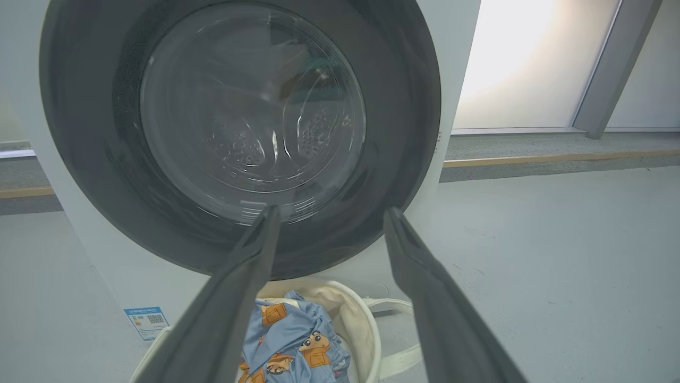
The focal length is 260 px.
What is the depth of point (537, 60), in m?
1.328
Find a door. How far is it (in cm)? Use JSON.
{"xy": [249, 117], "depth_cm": 37.8}
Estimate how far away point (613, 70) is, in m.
1.293
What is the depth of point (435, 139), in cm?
36.0
